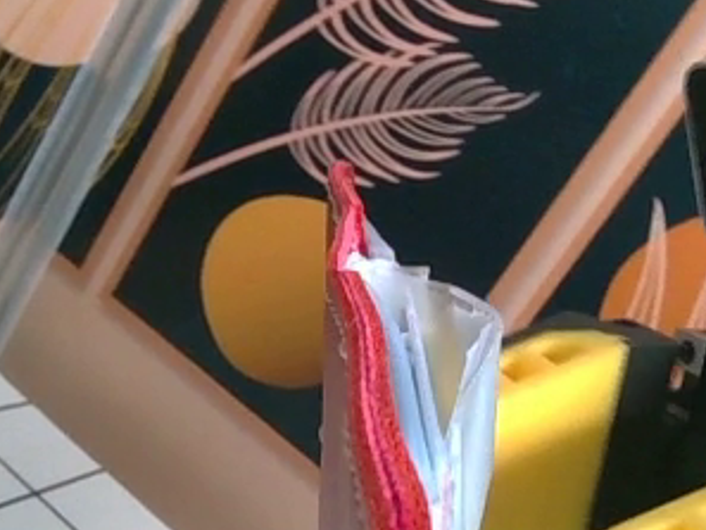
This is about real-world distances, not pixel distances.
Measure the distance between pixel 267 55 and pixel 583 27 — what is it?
28.0 centimetres

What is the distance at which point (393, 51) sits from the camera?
0.826m

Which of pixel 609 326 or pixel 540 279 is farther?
pixel 540 279

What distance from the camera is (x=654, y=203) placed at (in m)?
0.747

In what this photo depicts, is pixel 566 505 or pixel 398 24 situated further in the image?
pixel 398 24

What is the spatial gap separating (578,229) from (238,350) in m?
0.332

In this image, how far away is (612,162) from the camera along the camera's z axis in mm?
759

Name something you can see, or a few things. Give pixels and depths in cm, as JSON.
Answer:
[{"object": "red card holder", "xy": [386, 509], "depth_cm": 7.5}]

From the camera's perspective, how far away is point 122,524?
0.802 meters

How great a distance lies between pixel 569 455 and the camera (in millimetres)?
202

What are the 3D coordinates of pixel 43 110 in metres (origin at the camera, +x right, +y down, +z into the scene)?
(-0.284, -0.140, 0.893)

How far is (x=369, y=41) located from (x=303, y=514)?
0.428m

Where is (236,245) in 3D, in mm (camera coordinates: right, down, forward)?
(-108, -16, 886)

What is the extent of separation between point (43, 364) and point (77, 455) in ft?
0.467

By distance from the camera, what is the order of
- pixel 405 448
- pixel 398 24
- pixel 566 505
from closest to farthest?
pixel 405 448 → pixel 566 505 → pixel 398 24

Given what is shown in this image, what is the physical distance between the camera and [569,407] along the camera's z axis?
19.9 cm

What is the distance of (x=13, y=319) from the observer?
97.5cm

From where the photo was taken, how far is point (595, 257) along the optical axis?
2.509ft
